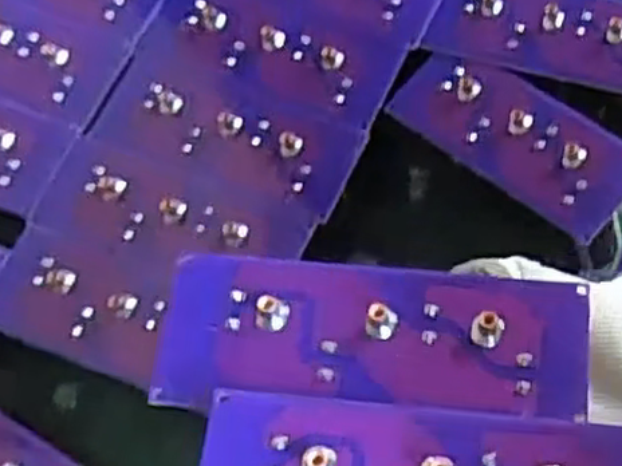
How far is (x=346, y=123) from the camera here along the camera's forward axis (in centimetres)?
49.8

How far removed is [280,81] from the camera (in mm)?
520

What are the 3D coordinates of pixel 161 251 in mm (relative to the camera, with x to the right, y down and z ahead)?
(-70, 11, 497)

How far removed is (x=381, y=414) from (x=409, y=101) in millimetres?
244

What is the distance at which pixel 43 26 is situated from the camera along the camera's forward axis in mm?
572

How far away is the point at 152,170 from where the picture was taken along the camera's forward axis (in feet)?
1.696

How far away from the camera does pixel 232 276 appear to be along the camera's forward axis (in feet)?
1.064

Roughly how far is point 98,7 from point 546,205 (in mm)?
278

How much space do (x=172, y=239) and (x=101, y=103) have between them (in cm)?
8.9

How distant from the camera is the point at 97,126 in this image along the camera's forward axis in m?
0.535

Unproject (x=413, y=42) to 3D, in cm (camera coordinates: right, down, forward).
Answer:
(5.7, -10.1, 50.5)

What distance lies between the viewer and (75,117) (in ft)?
1.776

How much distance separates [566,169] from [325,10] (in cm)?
17.0

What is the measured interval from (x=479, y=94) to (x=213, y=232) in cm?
15.2

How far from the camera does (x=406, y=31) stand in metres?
0.510

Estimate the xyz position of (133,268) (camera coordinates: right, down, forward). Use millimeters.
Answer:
(-83, 20, 497)

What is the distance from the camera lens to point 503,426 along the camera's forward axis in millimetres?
281

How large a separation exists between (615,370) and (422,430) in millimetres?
105
